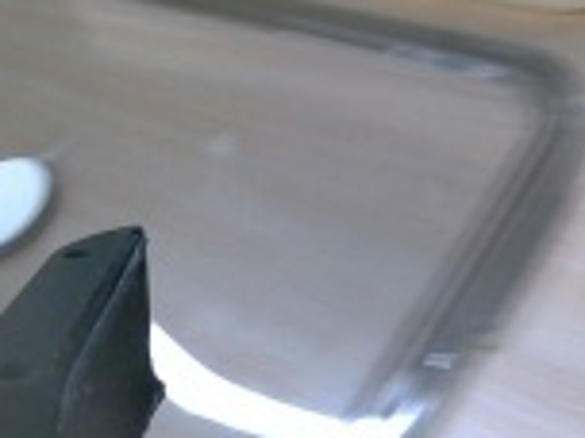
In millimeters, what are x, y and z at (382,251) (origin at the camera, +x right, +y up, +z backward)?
(22, -8, -200)

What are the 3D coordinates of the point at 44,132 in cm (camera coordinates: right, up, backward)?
(-8.1, 2.8, -27.6)

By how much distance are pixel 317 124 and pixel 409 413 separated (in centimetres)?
9.2

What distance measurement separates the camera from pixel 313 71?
9.73 inches

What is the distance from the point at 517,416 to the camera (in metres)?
0.164

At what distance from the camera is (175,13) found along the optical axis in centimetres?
29.0

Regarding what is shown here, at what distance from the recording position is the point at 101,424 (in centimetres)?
7.5

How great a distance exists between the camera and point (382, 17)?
9.86 inches

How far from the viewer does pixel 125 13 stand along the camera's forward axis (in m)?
0.302

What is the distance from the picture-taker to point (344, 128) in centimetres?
22.9

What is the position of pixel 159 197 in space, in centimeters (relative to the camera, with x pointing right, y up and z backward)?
(-3.8, 0.6, -23.9)

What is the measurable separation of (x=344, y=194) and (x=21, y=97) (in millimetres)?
138

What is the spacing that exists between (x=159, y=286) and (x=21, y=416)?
15.5 cm

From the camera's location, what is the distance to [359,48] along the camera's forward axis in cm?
24.6

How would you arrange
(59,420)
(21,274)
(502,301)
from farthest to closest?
(21,274), (502,301), (59,420)

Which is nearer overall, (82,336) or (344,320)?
(82,336)

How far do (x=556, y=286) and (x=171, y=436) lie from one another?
0.301 ft

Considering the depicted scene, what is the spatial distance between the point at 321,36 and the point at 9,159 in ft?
0.356

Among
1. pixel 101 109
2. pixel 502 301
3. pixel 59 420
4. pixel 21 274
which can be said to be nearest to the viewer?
pixel 59 420

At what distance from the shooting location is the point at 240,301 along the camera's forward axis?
0.675 feet

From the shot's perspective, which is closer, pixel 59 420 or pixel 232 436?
pixel 59 420
